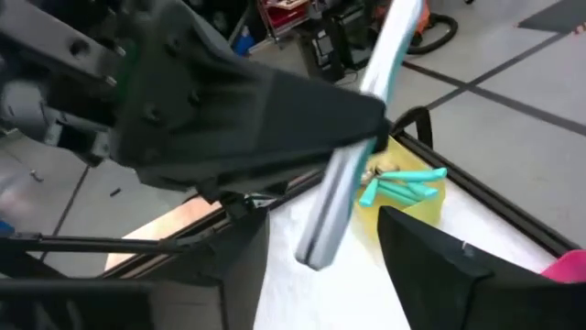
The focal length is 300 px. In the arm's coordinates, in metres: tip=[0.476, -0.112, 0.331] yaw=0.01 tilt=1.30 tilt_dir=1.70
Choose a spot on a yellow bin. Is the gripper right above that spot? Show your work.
Yellow bin: at (424, 211)
Spot straight below the gripper: (322, 217)
Offset right in the image ≈ 0.077 m
Offset up in the image ≈ 0.228 m
Image right, in the arm's axes = (cos(yaw), sin(yaw)) = (cos(0.01), sin(0.01)) = (1.000, 0.010)
Image up, in the arm's axes = (-sin(yaw), cos(yaw)) = (-0.010, 1.000)
Move = offset right × image right + offset up × image up = 0.077 × (1.000, 0.010) + 0.228 × (-0.010, 1.000) = (0.075, 0.229) m
Goal = tip + move = (0.476, -0.112) + (0.075, 0.229) = (0.551, 0.117) m
Length of the move = √(0.075² + 0.229²) = 0.241 m
Lined up (within 0.02 m)? 0.241 ≥ 0.02, so no
